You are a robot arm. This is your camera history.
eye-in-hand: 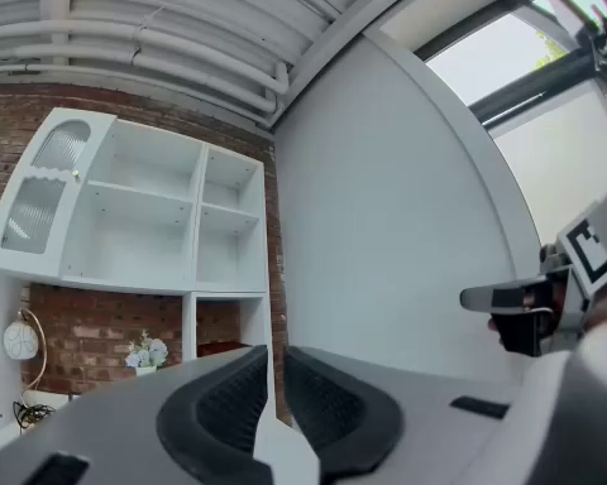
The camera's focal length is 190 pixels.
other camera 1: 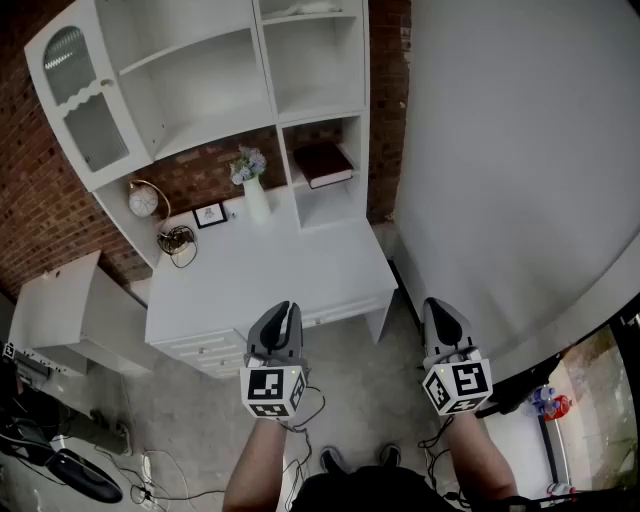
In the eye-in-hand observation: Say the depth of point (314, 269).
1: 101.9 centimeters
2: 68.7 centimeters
1: 101.9 centimeters

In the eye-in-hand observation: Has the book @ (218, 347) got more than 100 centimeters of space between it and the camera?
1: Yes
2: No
2: No

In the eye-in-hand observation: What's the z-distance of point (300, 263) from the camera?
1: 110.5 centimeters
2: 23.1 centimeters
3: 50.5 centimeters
1: 110.5 centimeters

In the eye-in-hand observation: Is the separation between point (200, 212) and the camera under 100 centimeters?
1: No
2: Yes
2: Yes

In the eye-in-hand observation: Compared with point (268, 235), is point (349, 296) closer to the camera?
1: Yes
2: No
1: Yes

